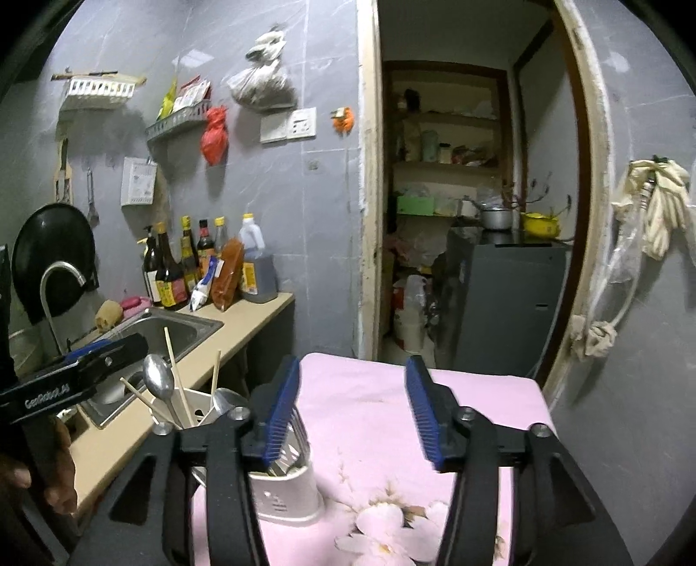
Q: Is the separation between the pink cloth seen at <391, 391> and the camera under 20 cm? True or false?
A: false
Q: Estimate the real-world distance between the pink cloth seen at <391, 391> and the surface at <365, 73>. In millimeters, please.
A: 762
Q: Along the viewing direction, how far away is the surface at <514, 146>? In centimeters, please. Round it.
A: 139
